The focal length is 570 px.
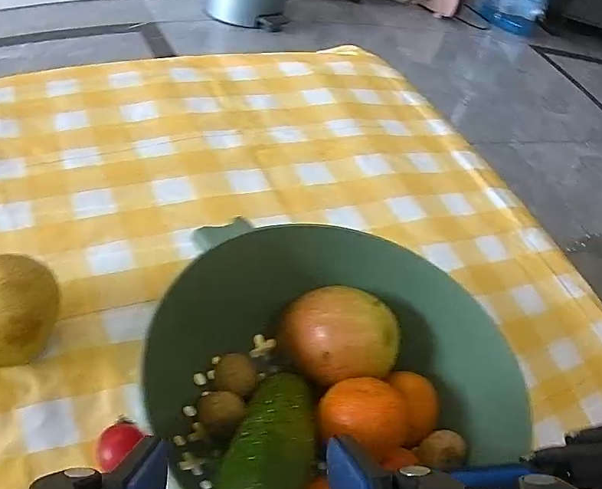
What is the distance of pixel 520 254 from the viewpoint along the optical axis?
0.481 metres

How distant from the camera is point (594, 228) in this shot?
133.9 cm

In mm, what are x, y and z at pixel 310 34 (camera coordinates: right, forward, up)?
(38, 1646, 636)

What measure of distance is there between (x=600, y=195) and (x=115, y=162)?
1437mm

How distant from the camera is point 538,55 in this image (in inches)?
84.65

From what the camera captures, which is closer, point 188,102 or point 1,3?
point 188,102

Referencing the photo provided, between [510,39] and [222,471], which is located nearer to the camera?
[222,471]

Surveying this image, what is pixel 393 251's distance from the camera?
0.325m

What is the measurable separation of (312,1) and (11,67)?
3.463 ft

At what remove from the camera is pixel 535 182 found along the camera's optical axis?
1.396m

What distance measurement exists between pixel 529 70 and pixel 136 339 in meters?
2.056

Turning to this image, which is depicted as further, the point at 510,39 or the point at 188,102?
the point at 510,39

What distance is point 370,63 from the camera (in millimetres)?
662

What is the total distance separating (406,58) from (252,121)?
134.1 cm

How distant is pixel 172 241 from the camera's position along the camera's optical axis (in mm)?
391

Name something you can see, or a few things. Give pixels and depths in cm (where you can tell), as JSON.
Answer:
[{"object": "green strainer bowl", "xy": [489, 336], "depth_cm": 30.2}, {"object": "yellow-green pear", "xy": [3, 308], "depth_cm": 25.9}, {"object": "small red tomato", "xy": [121, 444]}]

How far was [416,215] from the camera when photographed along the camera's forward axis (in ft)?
1.565

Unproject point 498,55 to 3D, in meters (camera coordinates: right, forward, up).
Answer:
(0.745, 1.981, 0.719)
